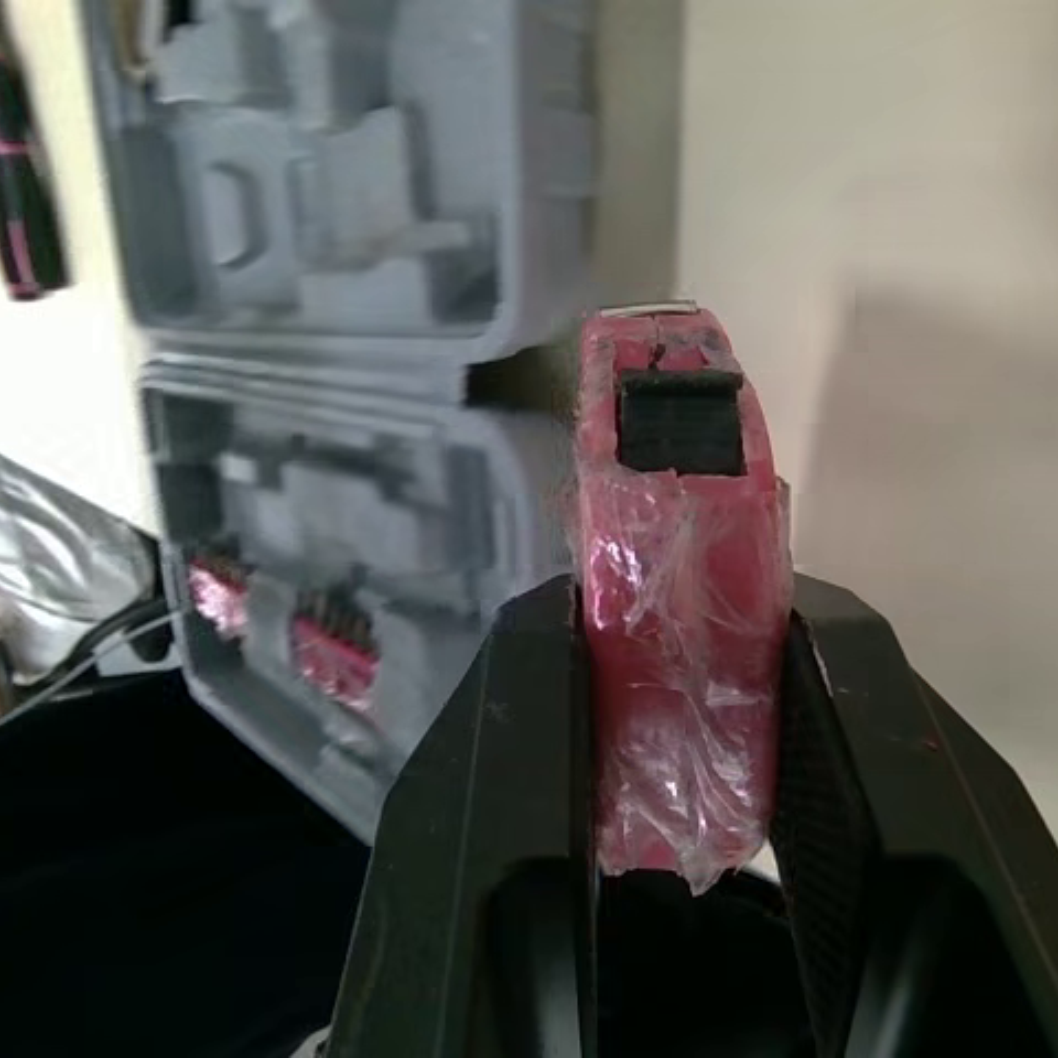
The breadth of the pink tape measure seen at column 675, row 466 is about 18 mm.
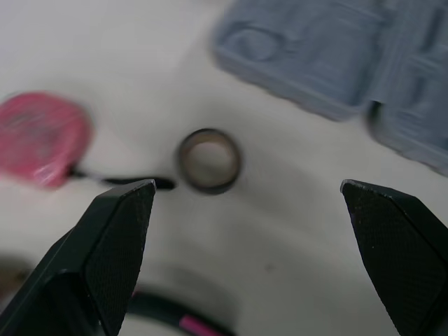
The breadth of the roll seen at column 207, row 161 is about 42 mm.
